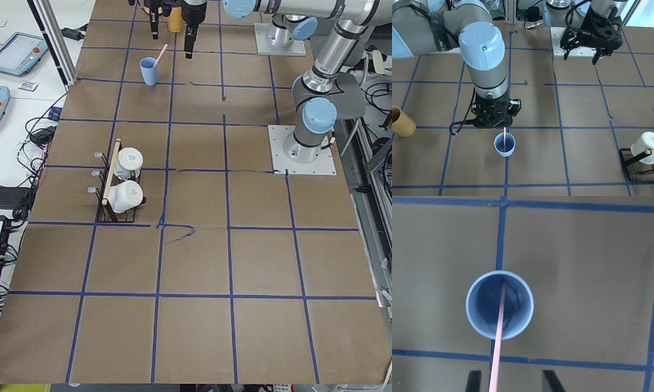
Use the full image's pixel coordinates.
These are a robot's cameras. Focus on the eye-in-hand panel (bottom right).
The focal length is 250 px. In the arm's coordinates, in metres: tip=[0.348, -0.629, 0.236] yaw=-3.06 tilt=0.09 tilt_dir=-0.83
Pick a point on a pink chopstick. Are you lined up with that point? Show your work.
Pink chopstick: pixel (500, 322)
Spot straight below the gripper: (510, 339)
Error right in the image ≈ -0.012 m
Error up in the image ≈ 0.017 m
Image right, in the arm's axes = (cos(yaw), sin(yaw)) = (cos(-3.06), sin(-3.06)) = (-0.997, -0.082)
Image up, in the arm's axes = (-sin(yaw), cos(yaw)) = (0.082, -0.997)
Move = error right × image right + error up × image up = -0.012 × (-0.997, -0.082) + 0.017 × (0.082, -0.997) = (0.013, -0.016) m
Target = tip + move = (0.348, -0.629) + (0.013, -0.016) = (0.361, -0.645) m
Length of the move = √(0.013² + (-0.016)²) = 0.021 m
Lined up (within 0.02 m)? 0.021 ≥ 0.02, so no
